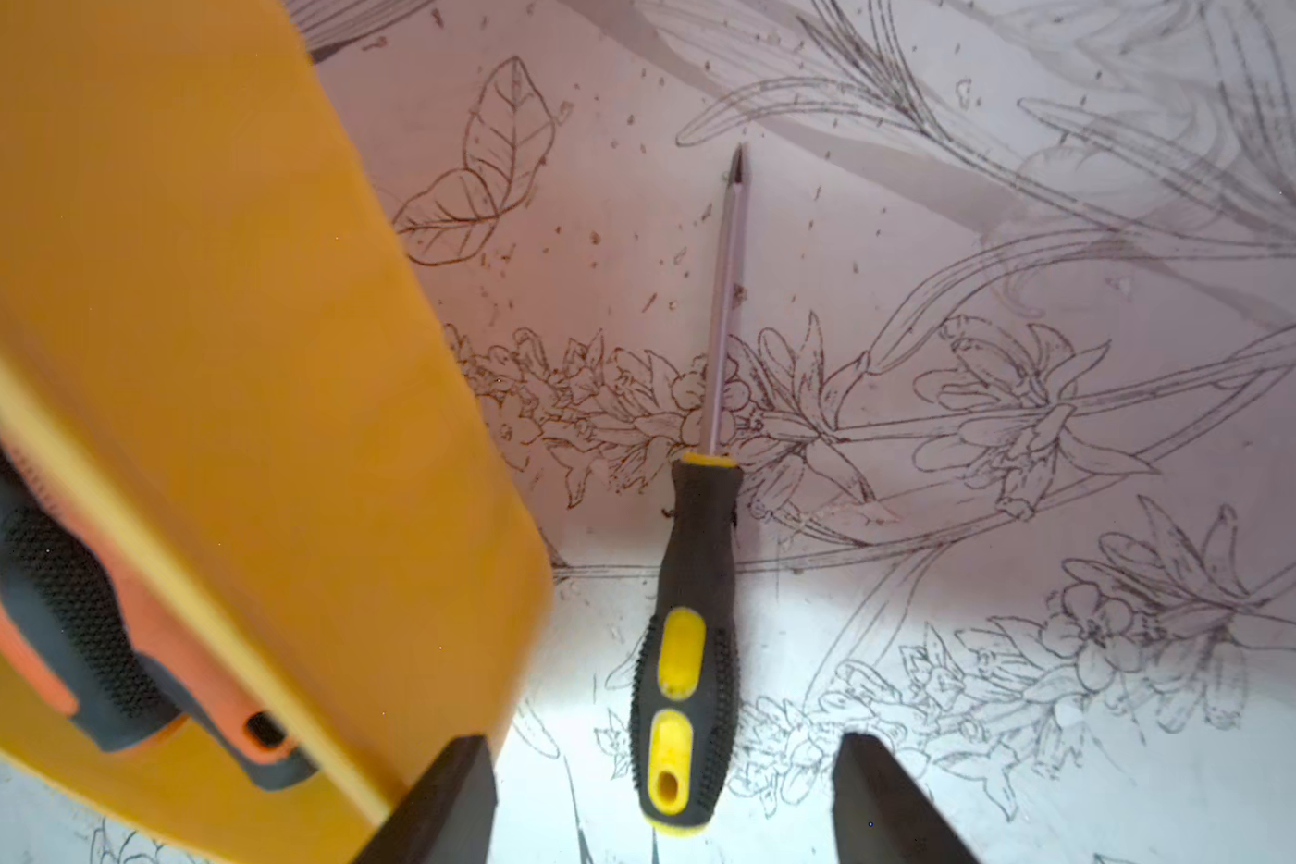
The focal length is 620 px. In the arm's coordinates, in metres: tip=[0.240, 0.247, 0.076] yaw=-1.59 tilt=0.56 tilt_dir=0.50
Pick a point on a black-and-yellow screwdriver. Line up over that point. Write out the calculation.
Black-and-yellow screwdriver: pixel (685, 643)
Spot straight below the gripper: (731, 658)
Error right in the image ≈ -0.010 m
Error up in the image ≈ 0.004 m
Image right, in the arm's axes = (cos(yaw), sin(yaw)) = (cos(-1.59), sin(-1.59)) = (-0.019, -1.000)
Image up, in the arm's axes = (-sin(yaw), cos(yaw)) = (1.000, -0.019)
Move = error right × image right + error up × image up = -0.010 × (-0.019, -1.000) + 0.004 × (1.000, -0.019) = (0.004, 0.010) m
New position = tip + move = (0.240, 0.247) + (0.004, 0.010) = (0.244, 0.257) m
Distance to move = √(0.004² + 0.010²) = 0.011 m
Lined up before the move (within 0.02 m)? 0.011 < 0.02, so yes
